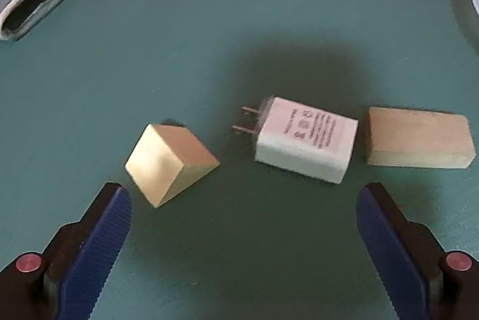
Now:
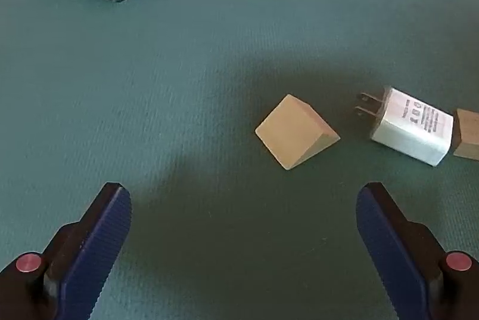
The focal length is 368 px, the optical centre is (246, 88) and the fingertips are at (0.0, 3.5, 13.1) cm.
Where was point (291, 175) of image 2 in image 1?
[161, 212]
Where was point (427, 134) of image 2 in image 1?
[318, 149]
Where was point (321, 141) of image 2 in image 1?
[188, 172]
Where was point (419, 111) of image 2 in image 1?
[308, 121]
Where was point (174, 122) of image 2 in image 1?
[54, 164]
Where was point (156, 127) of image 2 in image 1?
[39, 171]
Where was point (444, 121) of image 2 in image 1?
[342, 129]
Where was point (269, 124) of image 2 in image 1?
[136, 158]
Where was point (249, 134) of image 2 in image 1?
[122, 170]
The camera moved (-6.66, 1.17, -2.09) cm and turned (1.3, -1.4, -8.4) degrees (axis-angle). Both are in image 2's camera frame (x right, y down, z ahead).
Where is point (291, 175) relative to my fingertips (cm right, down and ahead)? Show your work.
Same point in image 1: (161, 212)
Lens distortion: small
With the camera's turn undone = (161, 212) rotated by (-1.3, 1.4, 8.4) degrees = (152, 207)
Disparity in x = 152 - 291 = -139 px
Pixels from centre = 152 - 246 = -94 px
Depth = (focal length * move right - pixels from centre * move ahead) / disparity = (368 * (-6.66) - (-94) * (-2.09)) / (-139) = (-2450.88 - 196.46) / (-139) = -2647.34 / (-139) = 19.0 cm
Right of the camera = (x - centre x) * depth / focal length = (291 - 246) * 19.0 / 368 = 2.3 cm
Down from the camera = (y - centre y) * depth / focal length = (175 - 88) * 19.0 / 368 = 4.5 cm
Offset = (right, down, depth) - fingertips = (2.3, 4.5, 19.0) - (0.0, 3.5, 13.1) = (2.3, 1.0, 5.9) cm
Between the fingers? no
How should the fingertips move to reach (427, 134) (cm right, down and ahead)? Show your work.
Same point in image 1: (318, 149)
Lens distortion: too large to triangulate
Estimated depth ~ 18.0 cm
Right of the camera ~ 9.8 cm
Down from the camera ~ 2.5 cm
Offset = (right, down, depth) - fingertips = (9.8, 2.5, 18.0) - (0.0, 3.5, 13.1) = (9.8, -1.0, 4.9) cm
Between the fingers? no
